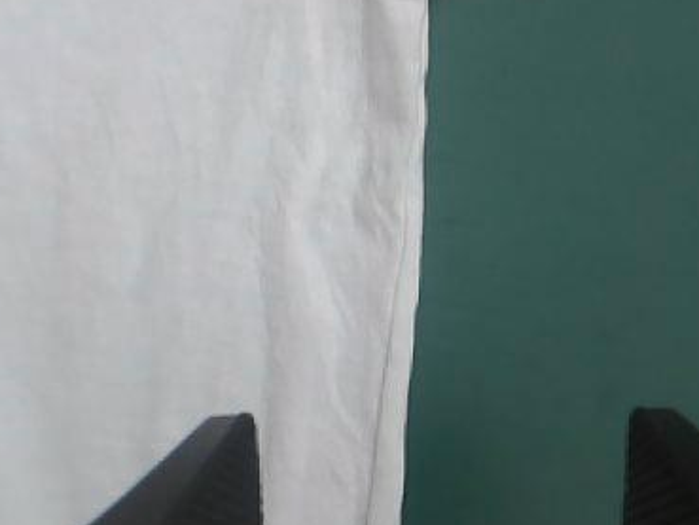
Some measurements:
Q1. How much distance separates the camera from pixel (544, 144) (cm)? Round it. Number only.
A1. 32

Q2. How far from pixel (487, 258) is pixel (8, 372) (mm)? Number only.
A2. 156

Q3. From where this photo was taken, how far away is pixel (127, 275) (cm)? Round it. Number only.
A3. 31

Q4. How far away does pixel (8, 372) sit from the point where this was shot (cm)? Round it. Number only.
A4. 30

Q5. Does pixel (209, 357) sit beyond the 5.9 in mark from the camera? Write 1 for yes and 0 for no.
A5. 1

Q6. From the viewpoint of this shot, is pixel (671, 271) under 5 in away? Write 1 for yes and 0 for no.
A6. 0

